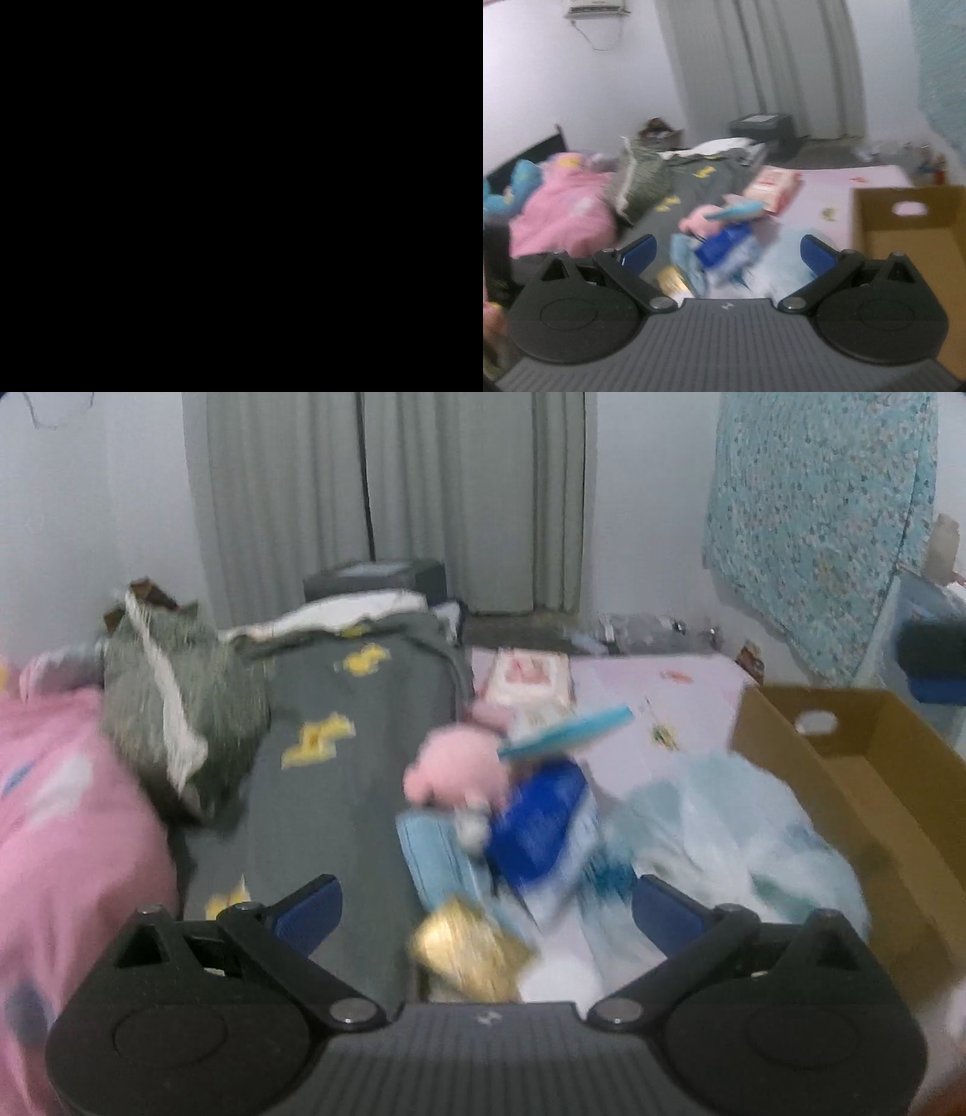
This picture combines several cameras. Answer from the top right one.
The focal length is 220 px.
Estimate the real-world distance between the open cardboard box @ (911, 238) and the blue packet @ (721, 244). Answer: 43.0 cm.
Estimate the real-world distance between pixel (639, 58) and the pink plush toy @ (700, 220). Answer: 288.6 cm.
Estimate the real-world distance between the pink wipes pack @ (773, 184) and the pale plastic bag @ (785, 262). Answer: 35.7 cm.
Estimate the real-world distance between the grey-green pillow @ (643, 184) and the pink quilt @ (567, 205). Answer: 26.5 cm.
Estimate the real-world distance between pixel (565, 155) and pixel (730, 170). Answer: 97.1 cm.
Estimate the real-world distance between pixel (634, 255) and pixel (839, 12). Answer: 248.2 cm.
